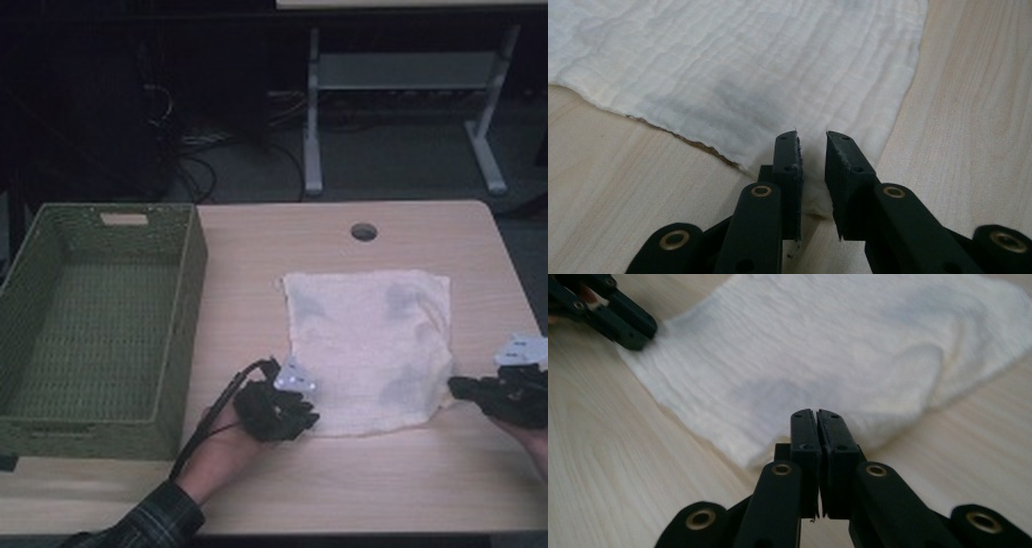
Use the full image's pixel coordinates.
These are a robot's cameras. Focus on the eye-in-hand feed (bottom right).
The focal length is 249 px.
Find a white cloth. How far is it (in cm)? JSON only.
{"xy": [845, 347], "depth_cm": 20.6}
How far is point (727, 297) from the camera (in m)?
0.257
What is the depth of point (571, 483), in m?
0.164
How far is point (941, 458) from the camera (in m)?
0.153
